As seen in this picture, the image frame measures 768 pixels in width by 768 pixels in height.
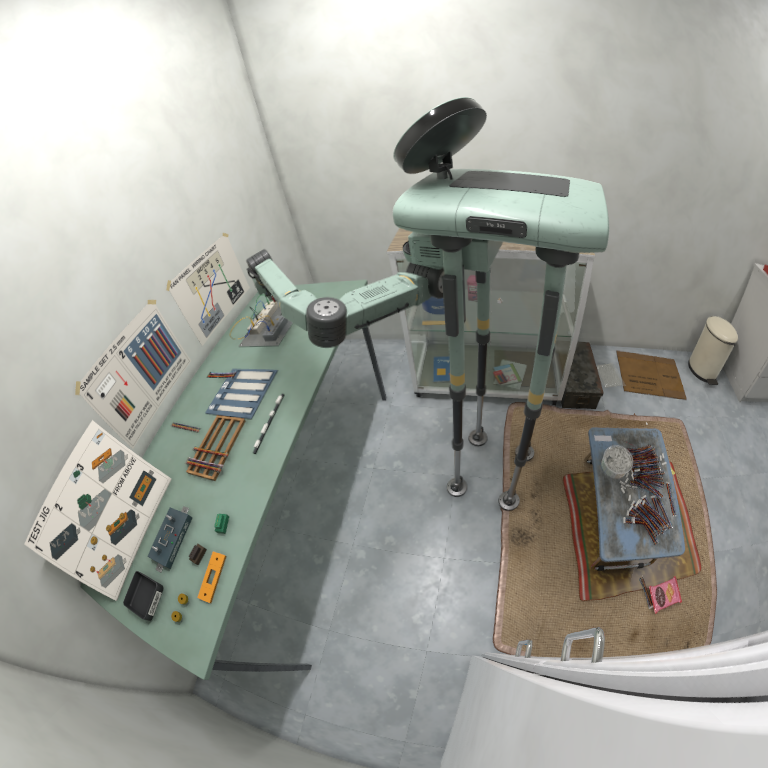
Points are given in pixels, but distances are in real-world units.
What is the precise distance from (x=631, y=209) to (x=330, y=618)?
7.897 feet

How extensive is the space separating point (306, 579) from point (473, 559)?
0.737 metres

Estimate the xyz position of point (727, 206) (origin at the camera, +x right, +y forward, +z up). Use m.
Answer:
(1.867, 1.039, 0.965)

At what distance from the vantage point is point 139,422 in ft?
3.187

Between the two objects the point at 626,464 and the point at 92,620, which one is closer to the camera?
the point at 92,620

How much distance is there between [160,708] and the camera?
668 millimetres

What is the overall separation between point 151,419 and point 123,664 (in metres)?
0.954

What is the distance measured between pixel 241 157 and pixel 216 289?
2.244 ft

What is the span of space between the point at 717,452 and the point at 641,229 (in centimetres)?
130.1

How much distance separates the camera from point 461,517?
1.449m

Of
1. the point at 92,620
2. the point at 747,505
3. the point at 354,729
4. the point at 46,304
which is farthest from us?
the point at 747,505

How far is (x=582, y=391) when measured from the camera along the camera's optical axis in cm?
160.8

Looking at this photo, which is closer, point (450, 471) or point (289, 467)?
point (450, 471)

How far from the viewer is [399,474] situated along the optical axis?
1.662 metres

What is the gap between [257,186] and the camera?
1481 millimetres

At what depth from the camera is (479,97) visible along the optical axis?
114.9cm

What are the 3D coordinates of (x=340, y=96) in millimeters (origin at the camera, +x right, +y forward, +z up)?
(-208, 1259, 1377)

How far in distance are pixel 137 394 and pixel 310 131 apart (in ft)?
4.814

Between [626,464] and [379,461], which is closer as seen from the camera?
[626,464]

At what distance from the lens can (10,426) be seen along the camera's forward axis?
51.5cm

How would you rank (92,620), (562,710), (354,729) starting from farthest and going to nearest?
1. (354,729)
2. (92,620)
3. (562,710)

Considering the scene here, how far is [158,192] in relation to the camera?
0.931m

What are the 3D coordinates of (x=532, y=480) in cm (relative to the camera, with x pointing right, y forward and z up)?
(69.8, 149.2, -45.4)
